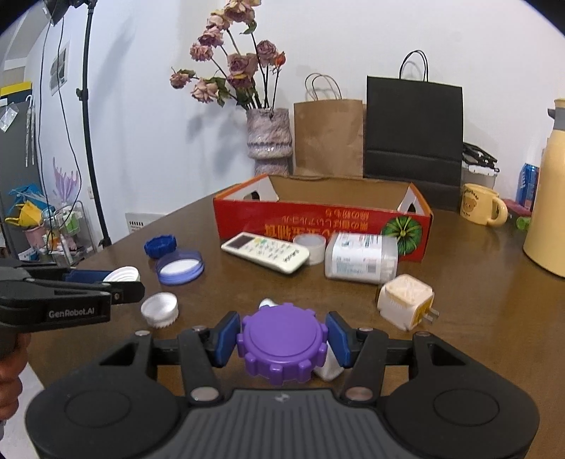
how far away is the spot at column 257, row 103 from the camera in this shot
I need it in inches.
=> 25.3 in
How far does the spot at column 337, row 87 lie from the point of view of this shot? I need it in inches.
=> 25.2 in
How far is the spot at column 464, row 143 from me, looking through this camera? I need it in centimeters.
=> 54.1 cm
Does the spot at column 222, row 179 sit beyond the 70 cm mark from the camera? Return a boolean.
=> true
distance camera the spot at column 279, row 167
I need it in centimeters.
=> 72.8 cm
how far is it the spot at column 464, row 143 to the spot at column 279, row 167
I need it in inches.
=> 21.2 in
